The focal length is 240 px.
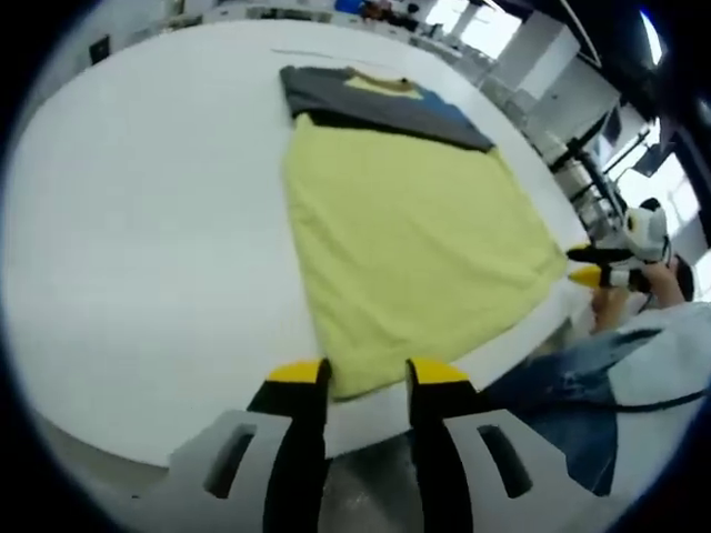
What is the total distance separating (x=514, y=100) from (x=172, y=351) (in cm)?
386.6

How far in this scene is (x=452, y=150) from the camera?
10.85 inches

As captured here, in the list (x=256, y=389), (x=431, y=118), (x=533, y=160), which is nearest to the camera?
(x=256, y=389)

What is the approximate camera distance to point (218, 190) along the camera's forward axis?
0.143 metres

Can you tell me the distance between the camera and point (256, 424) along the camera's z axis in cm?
5.5

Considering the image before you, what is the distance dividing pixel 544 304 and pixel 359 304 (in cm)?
22.8

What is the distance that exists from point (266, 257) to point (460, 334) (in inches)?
5.68

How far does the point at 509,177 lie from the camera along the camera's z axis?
31.1 cm

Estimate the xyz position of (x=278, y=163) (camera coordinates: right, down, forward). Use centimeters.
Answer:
(-7.0, -7.8, 17.1)

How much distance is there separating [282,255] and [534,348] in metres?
0.245

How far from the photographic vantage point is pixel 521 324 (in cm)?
18.6

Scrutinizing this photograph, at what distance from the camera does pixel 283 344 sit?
118mm

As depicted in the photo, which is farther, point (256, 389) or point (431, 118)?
point (431, 118)

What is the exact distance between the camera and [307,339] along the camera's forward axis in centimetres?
12.3

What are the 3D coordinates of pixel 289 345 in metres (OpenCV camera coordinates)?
(-0.041, 0.047, 0.119)

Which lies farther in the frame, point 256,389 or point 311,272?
point 311,272

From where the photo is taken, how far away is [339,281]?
14.4 cm
